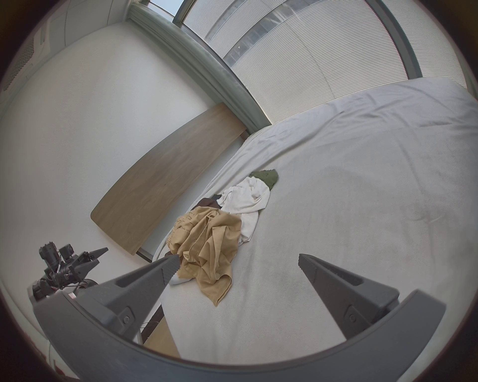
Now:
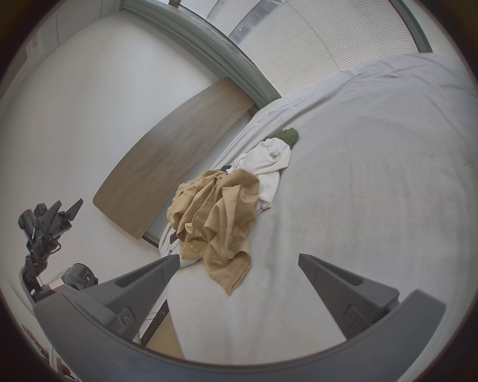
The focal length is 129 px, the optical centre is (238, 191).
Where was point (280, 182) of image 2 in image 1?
[258, 221]
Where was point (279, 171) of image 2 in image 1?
[258, 211]
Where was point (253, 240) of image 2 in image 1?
[234, 266]
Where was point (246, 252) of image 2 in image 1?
[228, 275]
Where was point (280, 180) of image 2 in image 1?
[258, 219]
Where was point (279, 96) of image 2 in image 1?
[270, 124]
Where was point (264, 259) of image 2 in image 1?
[241, 280]
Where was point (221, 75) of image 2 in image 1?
[216, 99]
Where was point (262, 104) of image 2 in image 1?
[253, 129]
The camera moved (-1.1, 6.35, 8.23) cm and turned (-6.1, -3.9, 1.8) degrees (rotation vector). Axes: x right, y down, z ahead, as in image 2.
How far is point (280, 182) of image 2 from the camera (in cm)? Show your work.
Same point in image 1: (258, 221)
Lens distortion: small
With the camera's turn undone = (258, 221) rotated by (6.1, 3.9, -1.8) degrees = (267, 206)
Parallax in y = 206 - 182 = 24 px
Pixels from centre = 206 - 191 = 15 px
Depth = (focal length * move down - pixels from centre * move ahead) / parallax = (129 * 6.35 - 15 * 8.23) / 24 = (819.15 - 123.45) / 24 = 695.7 / 24 = 29.0 cm
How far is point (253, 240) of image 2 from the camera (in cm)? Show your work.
Same point in image 1: (234, 266)
Lens distortion: too large to triangulate
Depth: about 23.7 cm
